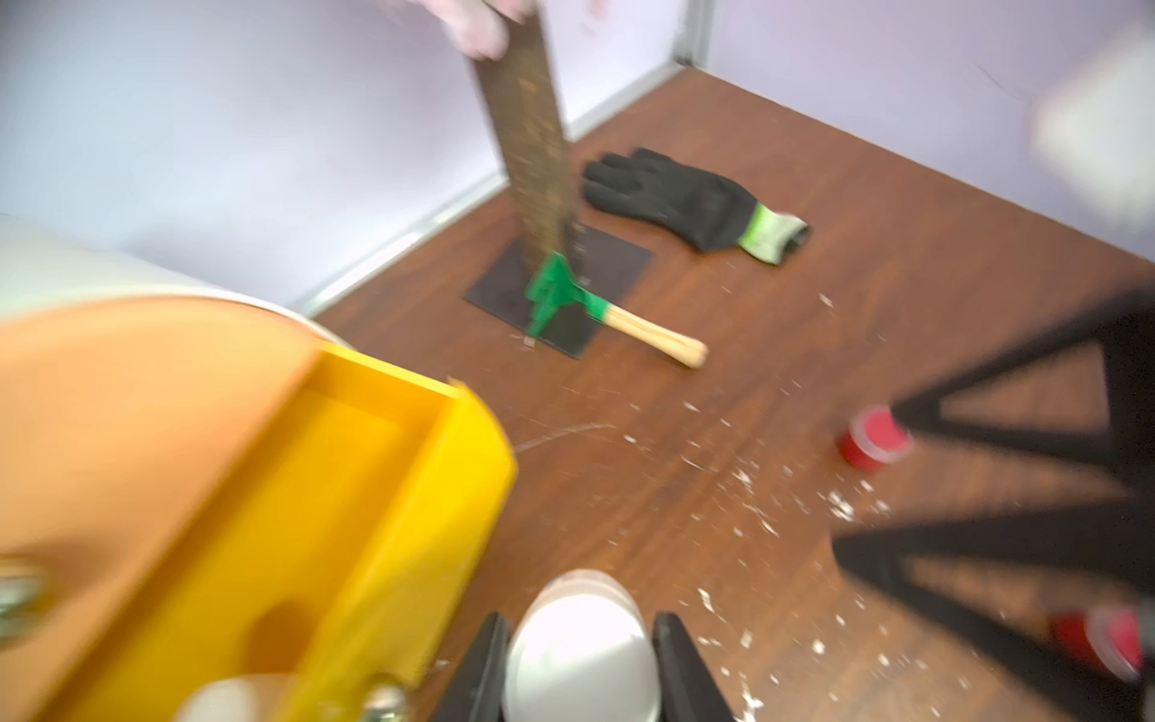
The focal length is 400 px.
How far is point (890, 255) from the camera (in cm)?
40.2
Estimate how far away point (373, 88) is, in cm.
37.2
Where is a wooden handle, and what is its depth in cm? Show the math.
Location: (687, 349)
Edges: (607, 310), (705, 359)
Apparent span = √((705 - 607)² + (359 - 310)²) = 110 px
Physical span ≈ 9.3 cm
Distance = focal length × physical span / apparent span = 400 × 9.3 / 110 = 33.8 cm
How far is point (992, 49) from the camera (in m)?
0.40
